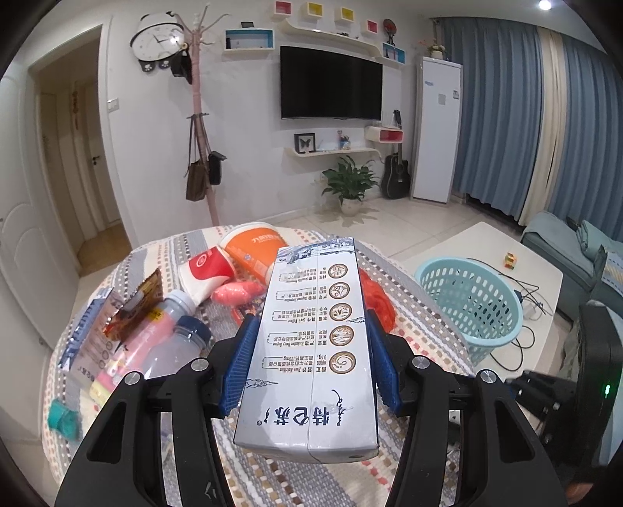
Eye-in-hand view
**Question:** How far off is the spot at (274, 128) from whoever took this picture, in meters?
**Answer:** 1.659 m.

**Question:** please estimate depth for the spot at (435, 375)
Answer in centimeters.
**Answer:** 6.7 cm.

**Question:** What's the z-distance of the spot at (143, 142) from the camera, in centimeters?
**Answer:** 119.0 cm.

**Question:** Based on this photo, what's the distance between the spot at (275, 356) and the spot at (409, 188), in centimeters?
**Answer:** 289.1 cm.

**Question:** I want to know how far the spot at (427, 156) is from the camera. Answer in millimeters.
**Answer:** 2236 mm.

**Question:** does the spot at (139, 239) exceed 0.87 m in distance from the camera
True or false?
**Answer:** True.

